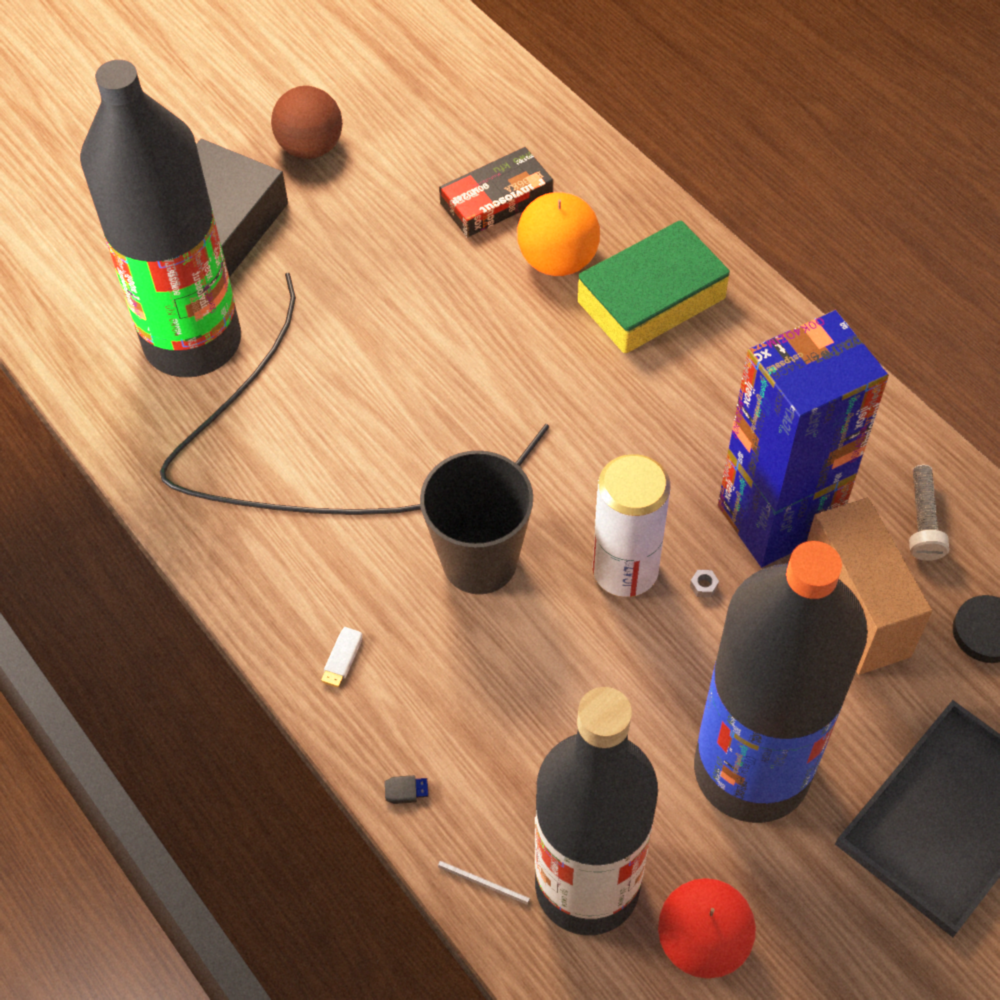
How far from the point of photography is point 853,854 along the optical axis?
3.847 ft

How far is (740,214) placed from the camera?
256.2 centimetres

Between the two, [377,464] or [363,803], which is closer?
[363,803]

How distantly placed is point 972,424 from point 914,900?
51.91 inches

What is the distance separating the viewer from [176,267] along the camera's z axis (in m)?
1.29

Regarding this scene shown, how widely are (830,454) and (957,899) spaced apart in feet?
1.09

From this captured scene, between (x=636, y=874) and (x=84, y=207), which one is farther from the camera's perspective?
(x=84, y=207)

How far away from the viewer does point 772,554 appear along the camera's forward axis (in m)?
1.29

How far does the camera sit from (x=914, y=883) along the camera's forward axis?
116.5cm

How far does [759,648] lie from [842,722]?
0.27 meters

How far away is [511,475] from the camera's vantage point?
125.3 centimetres

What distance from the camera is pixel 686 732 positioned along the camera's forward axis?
1.23 meters

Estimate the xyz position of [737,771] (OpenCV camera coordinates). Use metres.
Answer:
(0.165, 0.188, 1.127)

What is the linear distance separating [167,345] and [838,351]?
0.57 meters

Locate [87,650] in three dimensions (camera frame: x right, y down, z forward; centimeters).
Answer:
(-55.2, 20.2, 217.7)

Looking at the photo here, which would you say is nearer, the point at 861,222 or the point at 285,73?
the point at 285,73

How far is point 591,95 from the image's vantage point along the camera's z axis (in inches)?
106.39
